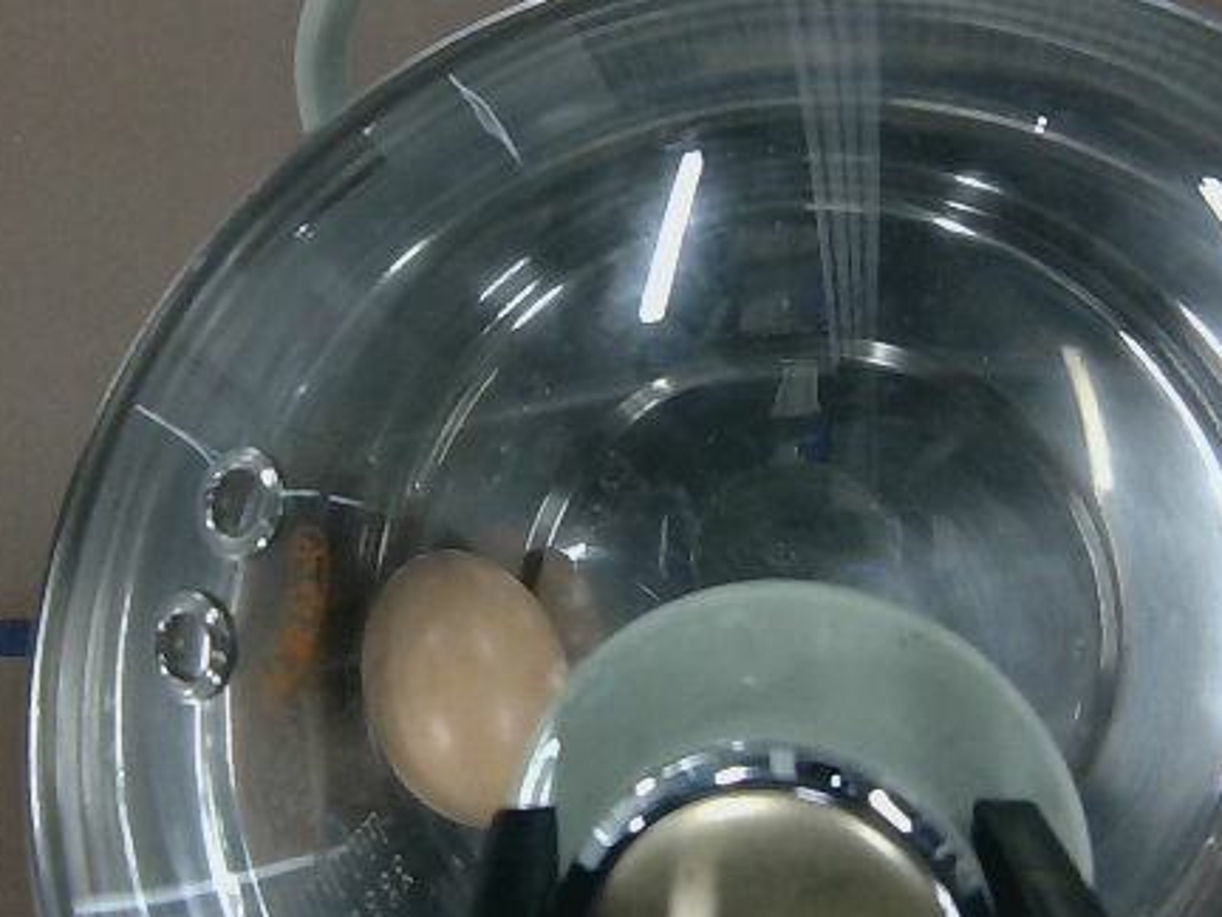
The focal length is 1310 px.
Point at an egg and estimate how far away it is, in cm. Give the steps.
Pixel: (462, 663)
Edge pixels: (403, 783), (502, 570)
Size in the image = sqrt((502 - 403)^2 + (783 - 570)^2) = 235 px
Physical size: about 4.6 cm
Depth = focal length * physical size / size in the image = 1310 * 4.6 / 235 = 25.6 cm
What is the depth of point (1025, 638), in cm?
28.5
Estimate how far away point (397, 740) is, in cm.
25.3
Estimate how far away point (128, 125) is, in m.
0.35
